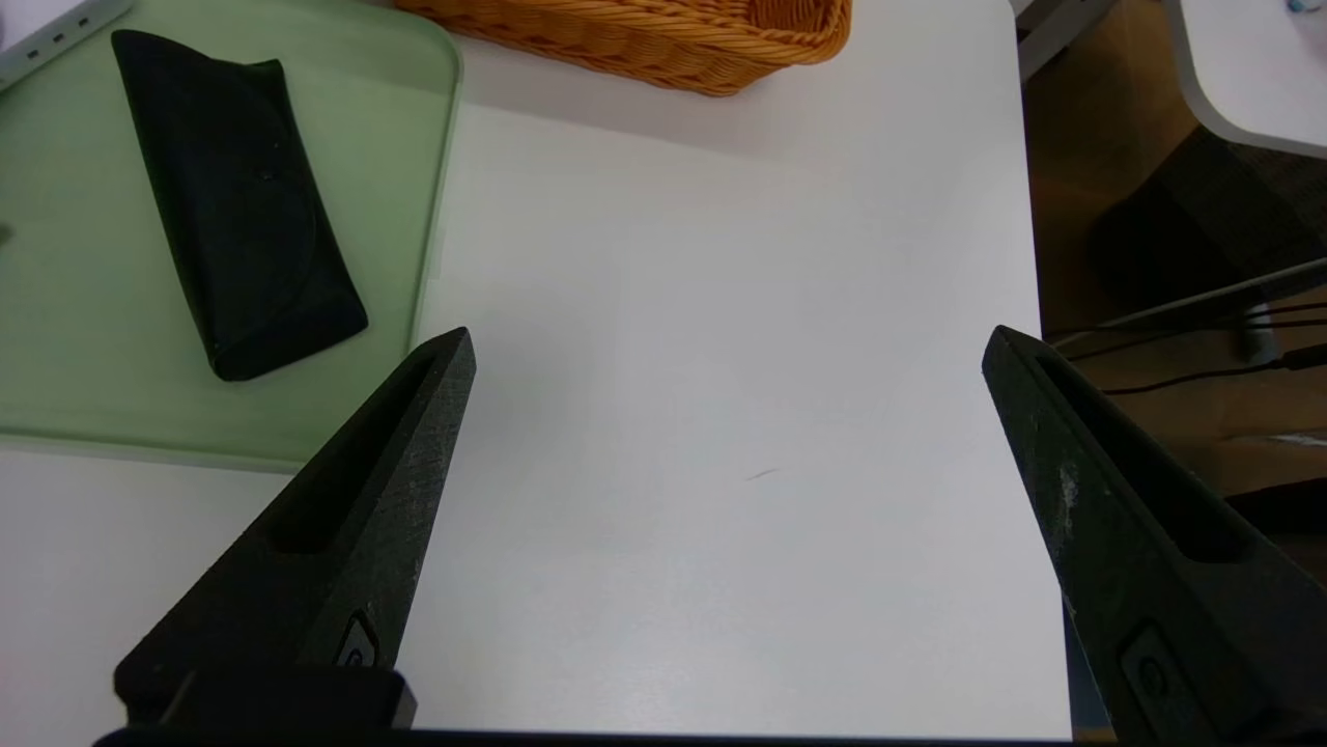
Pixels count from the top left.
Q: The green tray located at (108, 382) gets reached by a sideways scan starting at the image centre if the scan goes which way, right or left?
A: left
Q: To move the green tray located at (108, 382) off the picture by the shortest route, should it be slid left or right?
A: left
